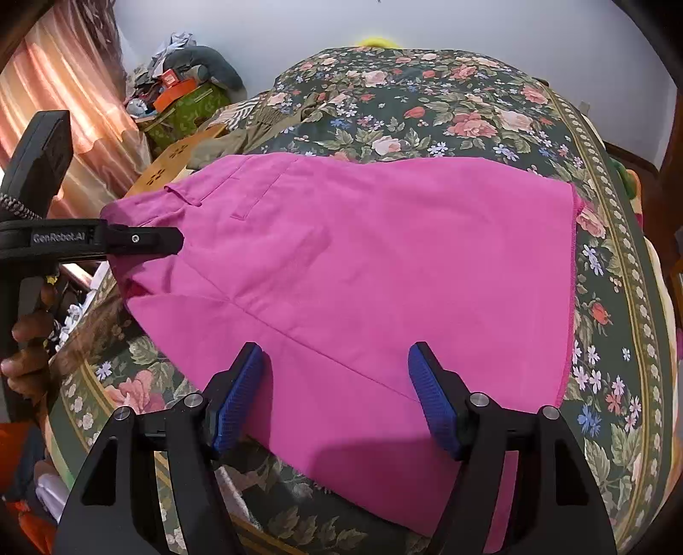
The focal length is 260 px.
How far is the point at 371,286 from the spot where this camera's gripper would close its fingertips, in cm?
4.1

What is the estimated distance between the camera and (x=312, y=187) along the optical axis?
191mm

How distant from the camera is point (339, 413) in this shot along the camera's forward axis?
0.10 meters

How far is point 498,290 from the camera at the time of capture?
0.402 feet

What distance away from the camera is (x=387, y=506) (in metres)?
0.07

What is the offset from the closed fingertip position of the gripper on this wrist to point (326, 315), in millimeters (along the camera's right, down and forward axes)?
(-5, -21, 2)

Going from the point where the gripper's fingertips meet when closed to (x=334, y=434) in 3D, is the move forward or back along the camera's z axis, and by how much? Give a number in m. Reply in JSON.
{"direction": "back", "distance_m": 0.035}

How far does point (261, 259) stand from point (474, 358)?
0.13 meters

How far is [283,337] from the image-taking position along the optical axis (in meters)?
0.12

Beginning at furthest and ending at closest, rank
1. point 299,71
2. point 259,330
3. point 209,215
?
1. point 299,71
2. point 209,215
3. point 259,330

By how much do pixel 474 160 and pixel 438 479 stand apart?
0.21 m

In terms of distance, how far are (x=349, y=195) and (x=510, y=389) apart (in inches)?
6.24

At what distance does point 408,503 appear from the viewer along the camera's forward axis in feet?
0.23

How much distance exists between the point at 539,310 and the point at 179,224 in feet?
0.82

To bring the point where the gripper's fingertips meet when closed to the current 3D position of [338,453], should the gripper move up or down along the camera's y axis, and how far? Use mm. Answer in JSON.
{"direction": "down", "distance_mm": 30}

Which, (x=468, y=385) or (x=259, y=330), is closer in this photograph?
(x=468, y=385)

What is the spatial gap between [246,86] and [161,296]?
180.4cm

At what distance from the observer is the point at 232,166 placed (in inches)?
8.84

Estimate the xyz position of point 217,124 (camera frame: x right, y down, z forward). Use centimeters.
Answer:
(-44.6, -61.2, 81.2)

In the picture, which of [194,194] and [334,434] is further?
[194,194]

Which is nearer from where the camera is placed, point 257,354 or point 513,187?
point 257,354

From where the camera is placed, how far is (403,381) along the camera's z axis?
10.7 centimetres

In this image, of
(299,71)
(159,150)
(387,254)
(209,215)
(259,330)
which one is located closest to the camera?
(259,330)

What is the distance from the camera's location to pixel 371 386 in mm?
108

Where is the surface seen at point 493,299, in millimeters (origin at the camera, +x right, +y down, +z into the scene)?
(84, 8, 121)

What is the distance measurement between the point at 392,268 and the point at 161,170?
2.738 ft

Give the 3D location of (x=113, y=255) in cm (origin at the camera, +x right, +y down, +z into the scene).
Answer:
(-14.6, -1.8, 12.9)
